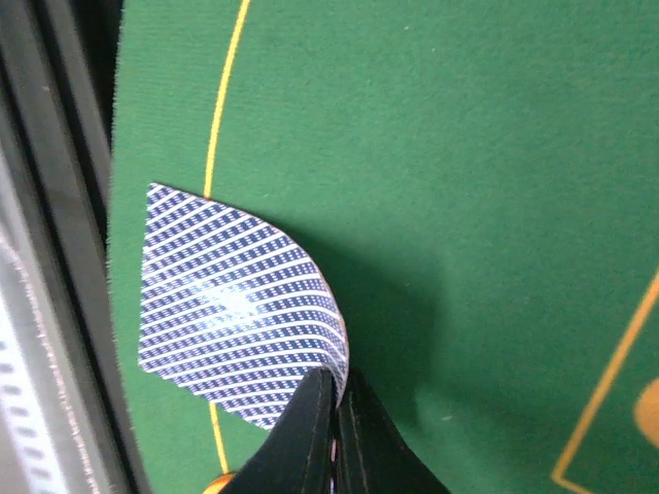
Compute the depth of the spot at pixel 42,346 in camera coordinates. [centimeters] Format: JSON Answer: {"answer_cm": 16.4}
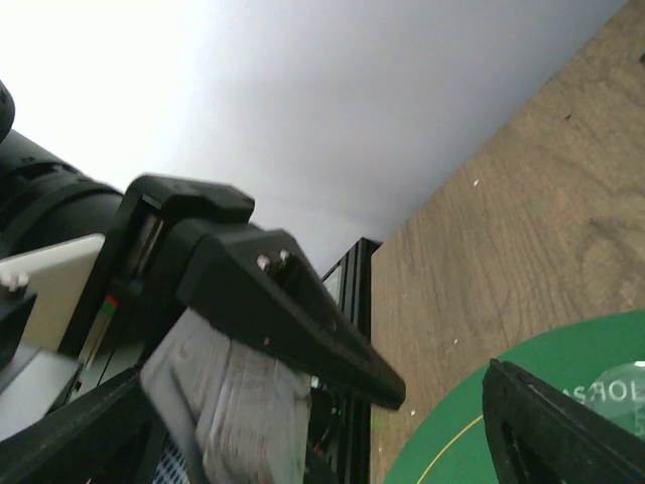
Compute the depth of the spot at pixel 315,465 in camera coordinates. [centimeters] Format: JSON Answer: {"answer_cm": 14.4}
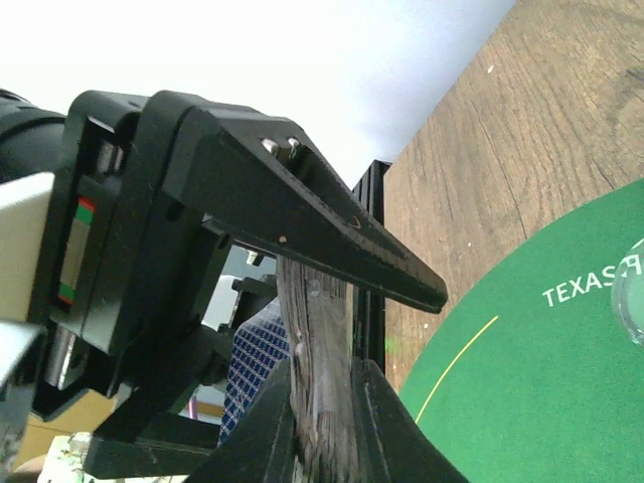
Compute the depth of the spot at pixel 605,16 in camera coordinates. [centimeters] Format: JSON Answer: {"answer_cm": 26.8}
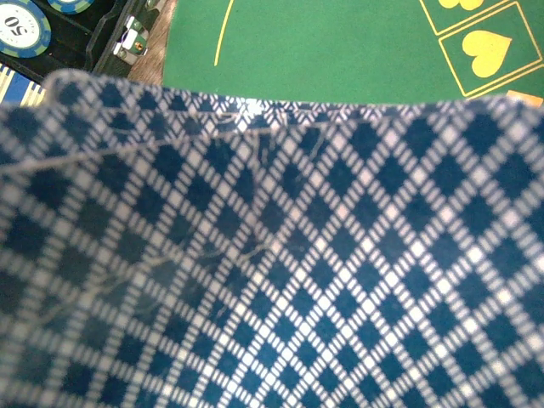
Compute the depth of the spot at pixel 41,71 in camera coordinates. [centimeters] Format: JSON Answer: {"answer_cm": 22.9}
